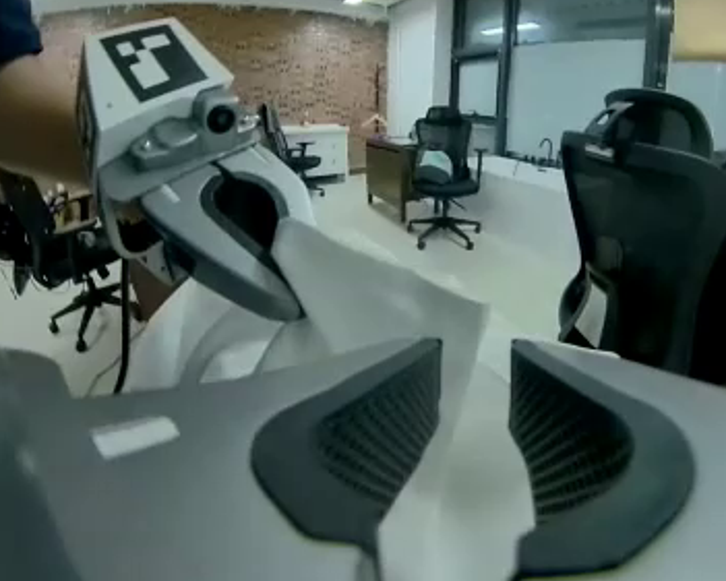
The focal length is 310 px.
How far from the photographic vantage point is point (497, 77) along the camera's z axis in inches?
104.37

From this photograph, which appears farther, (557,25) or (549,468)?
(557,25)

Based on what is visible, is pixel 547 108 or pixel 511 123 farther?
pixel 511 123

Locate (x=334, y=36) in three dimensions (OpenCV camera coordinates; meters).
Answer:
(-0.684, -3.459, 3.621)

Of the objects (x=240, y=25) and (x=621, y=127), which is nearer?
(x=621, y=127)

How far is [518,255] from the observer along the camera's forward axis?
7.144ft

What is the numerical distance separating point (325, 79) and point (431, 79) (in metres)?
1.595

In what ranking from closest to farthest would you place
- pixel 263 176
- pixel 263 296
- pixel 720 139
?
pixel 263 296
pixel 263 176
pixel 720 139

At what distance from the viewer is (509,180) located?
215.1 cm

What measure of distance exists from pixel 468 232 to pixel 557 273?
92.4 cm

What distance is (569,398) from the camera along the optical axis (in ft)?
0.244

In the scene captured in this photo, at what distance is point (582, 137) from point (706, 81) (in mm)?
2068

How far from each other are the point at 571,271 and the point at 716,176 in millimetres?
1886

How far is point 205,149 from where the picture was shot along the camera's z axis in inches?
6.97

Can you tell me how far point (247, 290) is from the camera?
0.528 ft

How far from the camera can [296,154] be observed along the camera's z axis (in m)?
3.796

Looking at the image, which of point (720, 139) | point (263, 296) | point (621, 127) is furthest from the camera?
point (720, 139)

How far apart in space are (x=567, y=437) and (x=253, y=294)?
14.1cm

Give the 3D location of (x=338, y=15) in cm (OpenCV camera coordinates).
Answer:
(-67.3, -374.8, 347.8)

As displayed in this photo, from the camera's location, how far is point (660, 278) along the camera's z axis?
455mm

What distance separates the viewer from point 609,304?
0.599 meters

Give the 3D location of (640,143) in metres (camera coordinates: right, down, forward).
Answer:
(0.473, -0.233, 0.354)

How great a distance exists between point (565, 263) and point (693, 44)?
1984 mm
